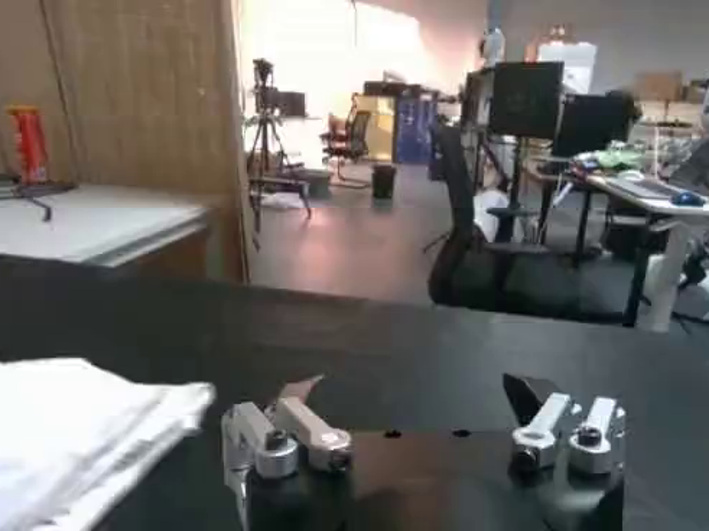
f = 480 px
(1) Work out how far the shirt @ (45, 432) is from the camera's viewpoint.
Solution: I'd estimate 370 mm.
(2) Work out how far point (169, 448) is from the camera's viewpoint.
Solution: I'd estimate 392 mm.
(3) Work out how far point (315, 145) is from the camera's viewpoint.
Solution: I'd estimate 6590 mm.
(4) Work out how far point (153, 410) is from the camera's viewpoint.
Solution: I'd estimate 420 mm.
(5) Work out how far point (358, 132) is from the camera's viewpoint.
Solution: I'd estimate 6458 mm.
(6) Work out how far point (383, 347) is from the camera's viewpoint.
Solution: I'd estimate 552 mm.
